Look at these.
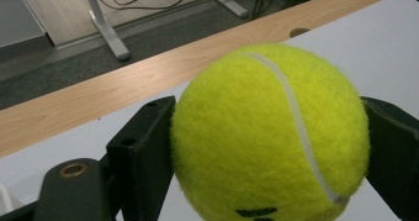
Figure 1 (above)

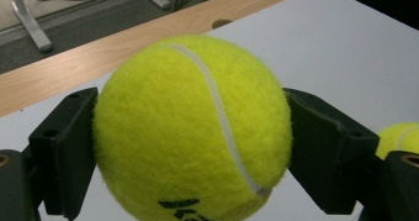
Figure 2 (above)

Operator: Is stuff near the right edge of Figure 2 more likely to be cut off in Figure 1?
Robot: yes
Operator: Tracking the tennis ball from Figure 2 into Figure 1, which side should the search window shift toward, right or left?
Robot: right
